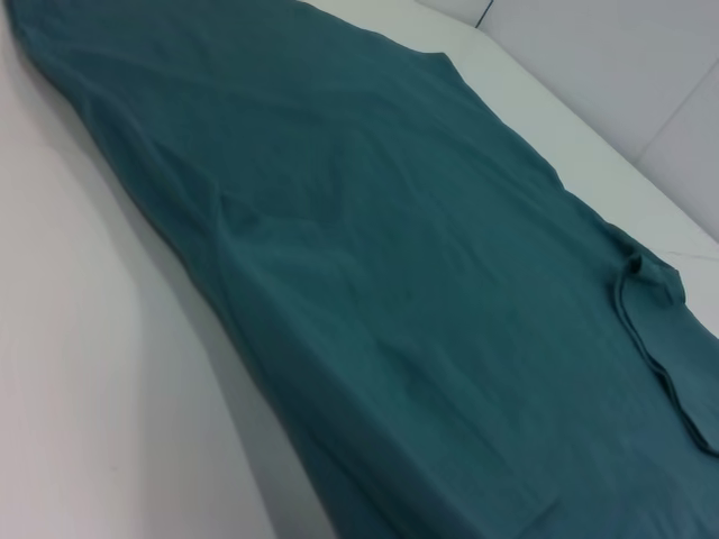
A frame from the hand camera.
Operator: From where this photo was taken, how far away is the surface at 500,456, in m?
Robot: 0.316
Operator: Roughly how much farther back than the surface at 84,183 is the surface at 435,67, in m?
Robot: 0.469
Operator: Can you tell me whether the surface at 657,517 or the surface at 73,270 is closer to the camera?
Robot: surface at 73,270
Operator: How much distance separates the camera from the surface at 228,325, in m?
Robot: 0.294
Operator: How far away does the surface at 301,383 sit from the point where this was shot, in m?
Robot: 0.281
